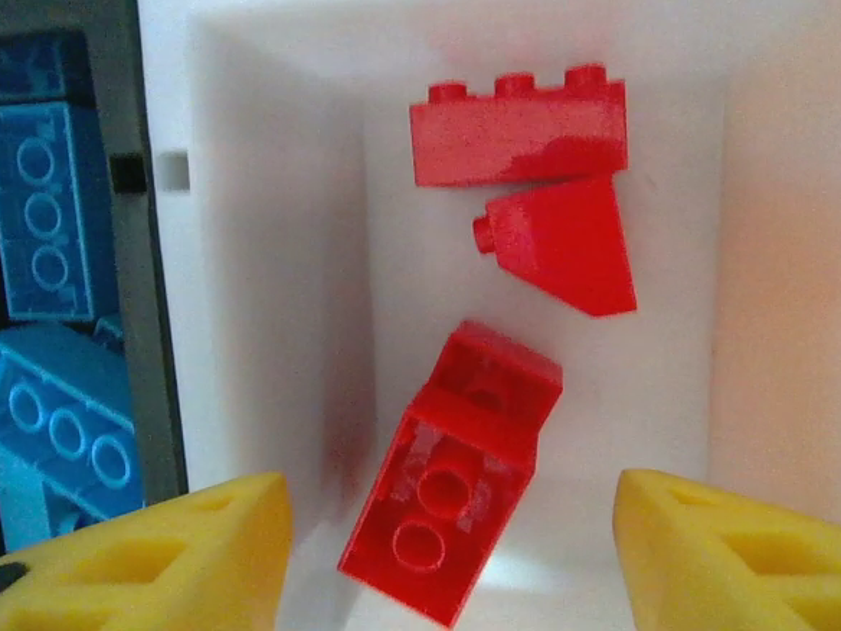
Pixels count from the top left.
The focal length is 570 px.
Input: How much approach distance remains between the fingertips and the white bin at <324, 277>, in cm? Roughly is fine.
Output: 6
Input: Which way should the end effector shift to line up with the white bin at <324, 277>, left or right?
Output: left
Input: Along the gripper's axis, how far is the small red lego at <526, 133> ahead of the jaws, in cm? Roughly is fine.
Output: 6
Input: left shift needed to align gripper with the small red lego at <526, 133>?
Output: no
